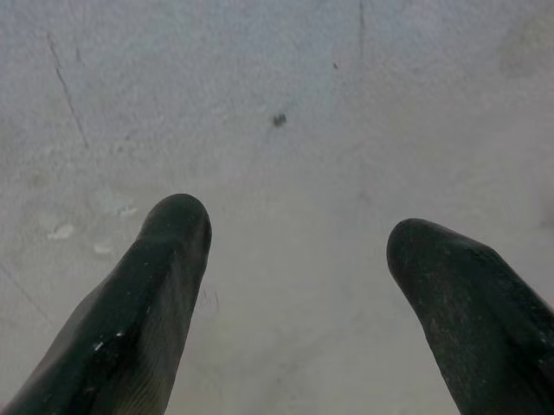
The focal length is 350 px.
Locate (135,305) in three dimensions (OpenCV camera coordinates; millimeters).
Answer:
(-25, 17, 60)

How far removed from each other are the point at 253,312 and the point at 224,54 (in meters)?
0.188

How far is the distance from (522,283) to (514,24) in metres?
0.183

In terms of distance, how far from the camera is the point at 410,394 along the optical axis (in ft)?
1.298

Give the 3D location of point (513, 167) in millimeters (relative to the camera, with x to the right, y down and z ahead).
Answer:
(160, -27, 242)

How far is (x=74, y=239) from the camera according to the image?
21.5 cm

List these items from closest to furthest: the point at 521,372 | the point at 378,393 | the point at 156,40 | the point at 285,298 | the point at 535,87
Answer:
the point at 521,372
the point at 156,40
the point at 535,87
the point at 285,298
the point at 378,393

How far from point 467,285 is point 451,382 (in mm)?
23

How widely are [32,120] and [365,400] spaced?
39.6 cm

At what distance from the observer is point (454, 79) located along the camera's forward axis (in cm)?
20.0

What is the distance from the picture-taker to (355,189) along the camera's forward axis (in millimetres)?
230

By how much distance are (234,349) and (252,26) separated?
243 mm

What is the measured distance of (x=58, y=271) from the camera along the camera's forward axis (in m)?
0.225

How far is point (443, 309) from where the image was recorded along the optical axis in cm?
7.8

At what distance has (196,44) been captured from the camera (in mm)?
168

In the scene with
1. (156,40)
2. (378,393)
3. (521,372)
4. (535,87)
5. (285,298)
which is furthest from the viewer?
(378,393)

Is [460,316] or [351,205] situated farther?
[351,205]

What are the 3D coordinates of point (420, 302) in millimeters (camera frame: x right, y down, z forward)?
(35, 24, 89)

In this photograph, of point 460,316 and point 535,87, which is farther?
point 535,87

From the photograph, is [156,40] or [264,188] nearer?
[156,40]

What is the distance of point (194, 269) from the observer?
8.8cm

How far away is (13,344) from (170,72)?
0.227 metres

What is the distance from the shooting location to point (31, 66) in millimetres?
161
